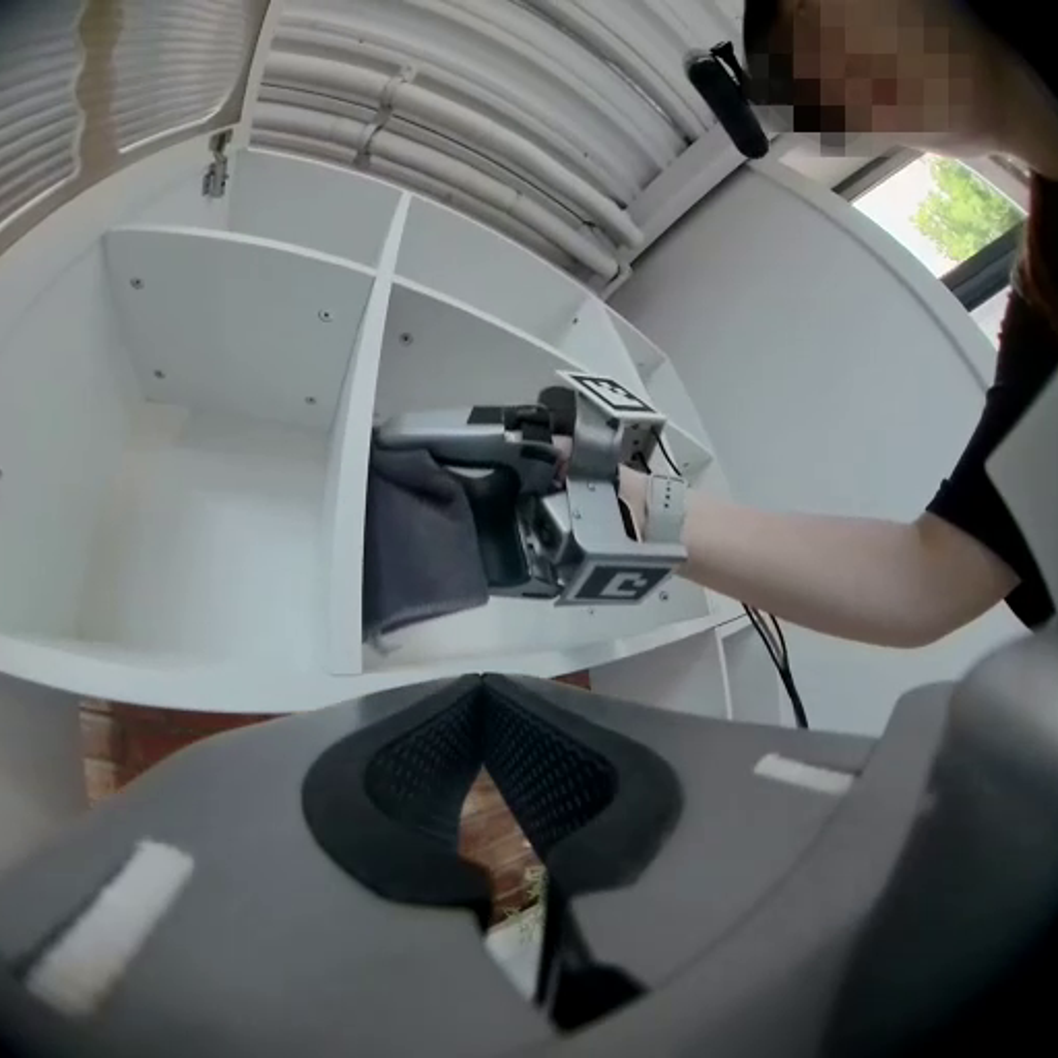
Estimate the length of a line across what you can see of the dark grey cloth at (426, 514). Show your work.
Physical size ≈ 9.0 cm
Endpoints: (426, 453), (426, 618)
Size in pixels = 618 − 453 = 165 px
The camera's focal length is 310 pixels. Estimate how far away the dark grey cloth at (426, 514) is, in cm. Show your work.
Depth = focal length × physical size / size in pixels = 310 × 9.0 / 165 = 16.9 cm
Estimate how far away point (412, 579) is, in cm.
15.4
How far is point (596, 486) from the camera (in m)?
0.161
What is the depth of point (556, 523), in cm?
15.4
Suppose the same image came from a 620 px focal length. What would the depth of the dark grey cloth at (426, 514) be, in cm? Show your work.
Depth = focal length × physical size / size in pixels = 620 × 9.0 / 165 = 33.8 cm
